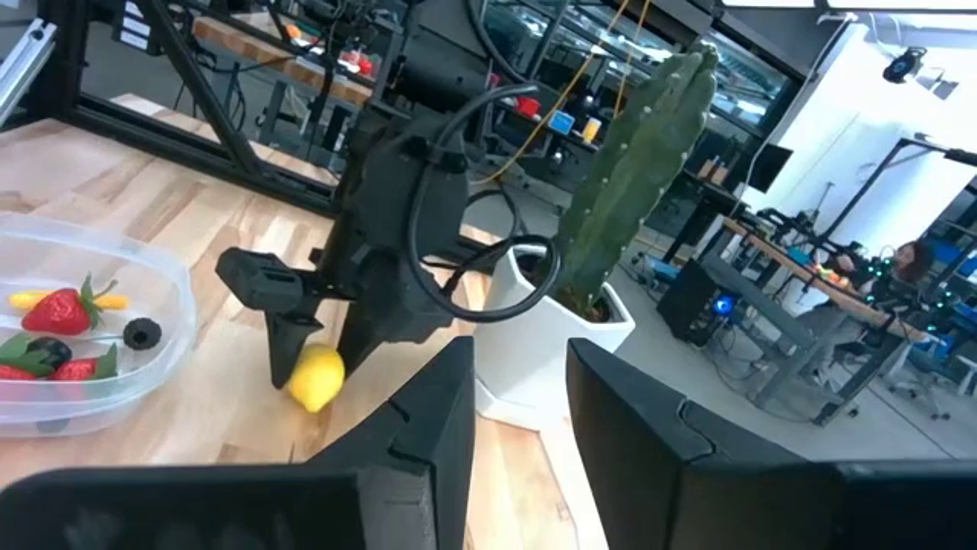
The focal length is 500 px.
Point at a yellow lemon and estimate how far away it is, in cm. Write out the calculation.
Position in the image: (313, 384)
Opposite edges: (303, 405), (331, 349)
Apparent size = √((331 − 303)² + (405 − 349)²) = 63 px
Physical size ≈ 4.4 cm
Depth = focal length × physical size ÷ apparent size = 500 × 4.4 ÷ 63 = 34.9 cm
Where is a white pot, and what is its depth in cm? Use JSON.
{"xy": [521, 344], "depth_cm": 44.8}
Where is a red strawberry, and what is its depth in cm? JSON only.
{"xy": [83, 368], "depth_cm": 29.7}
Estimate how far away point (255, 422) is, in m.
0.356
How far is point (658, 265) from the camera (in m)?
4.450
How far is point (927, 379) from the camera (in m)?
4.048
